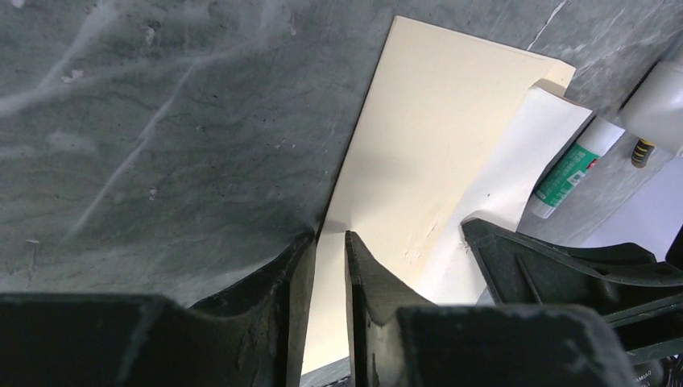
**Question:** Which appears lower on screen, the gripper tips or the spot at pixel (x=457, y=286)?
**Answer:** the spot at pixel (x=457, y=286)

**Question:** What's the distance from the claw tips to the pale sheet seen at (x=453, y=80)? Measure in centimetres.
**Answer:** 8.1 cm

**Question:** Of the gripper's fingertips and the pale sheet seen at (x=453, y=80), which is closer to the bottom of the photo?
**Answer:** the gripper's fingertips

